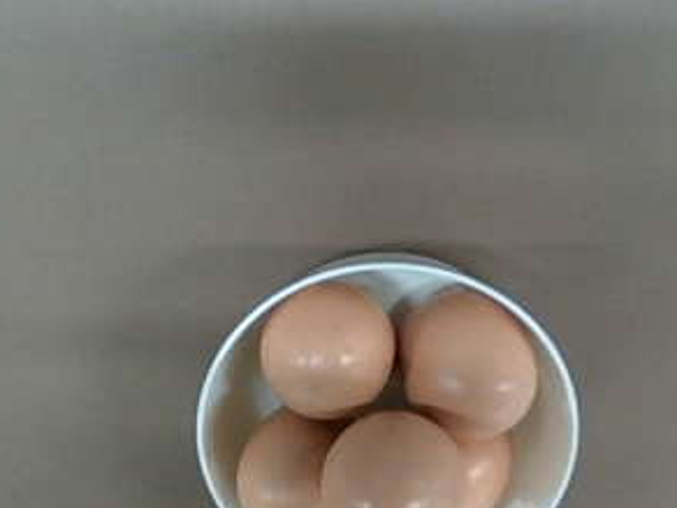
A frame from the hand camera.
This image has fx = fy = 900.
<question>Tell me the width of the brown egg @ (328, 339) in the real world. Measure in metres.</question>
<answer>0.039 metres.</answer>
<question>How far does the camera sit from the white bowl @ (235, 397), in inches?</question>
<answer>11.4 inches.</answer>
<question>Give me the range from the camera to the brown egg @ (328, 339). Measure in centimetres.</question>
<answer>25.7 centimetres.</answer>
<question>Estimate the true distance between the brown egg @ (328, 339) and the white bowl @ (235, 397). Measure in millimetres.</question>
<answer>48 millimetres.</answer>
